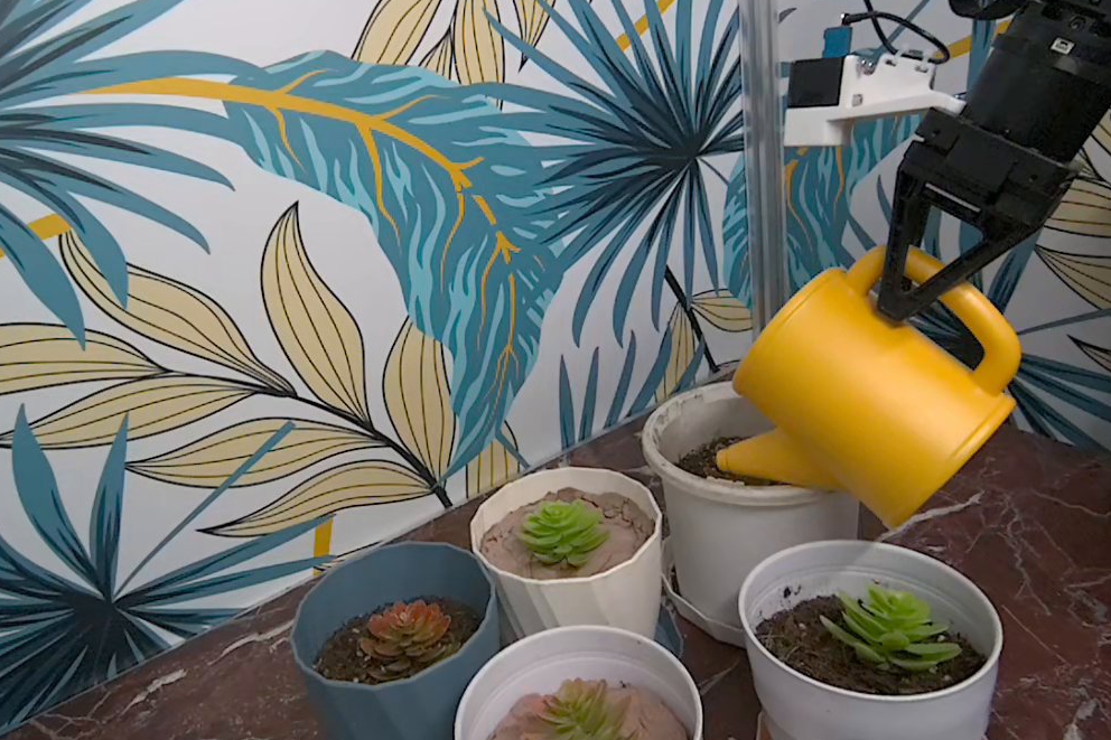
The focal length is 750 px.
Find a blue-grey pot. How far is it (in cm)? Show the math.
Location: (389, 724)
Opposite edges: (316, 713), (497, 650)
Size in pixels = √((497 − 316)² + (713 − 650)²) = 192 px
Real size ≈ 11.4 cm
Depth = focal length × real size / size in pixels = 750 × 11.4 / 192 = 44.5 cm
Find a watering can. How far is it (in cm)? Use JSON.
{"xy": [881, 412], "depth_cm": 41.6}
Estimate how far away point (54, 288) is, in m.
0.63
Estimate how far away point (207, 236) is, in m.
0.68
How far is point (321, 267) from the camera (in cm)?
74.0
